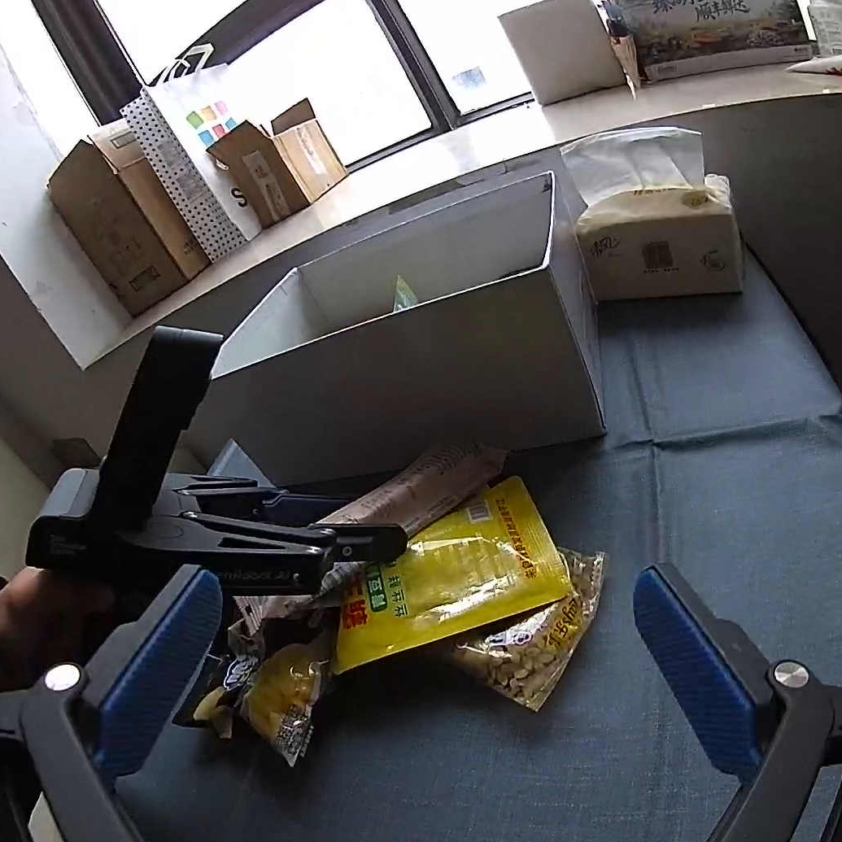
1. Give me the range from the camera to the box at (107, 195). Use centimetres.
77.8
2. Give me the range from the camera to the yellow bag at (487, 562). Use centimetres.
24.0
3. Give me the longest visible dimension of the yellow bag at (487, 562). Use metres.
0.112
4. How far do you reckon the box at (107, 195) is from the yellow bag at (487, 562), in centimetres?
100.1
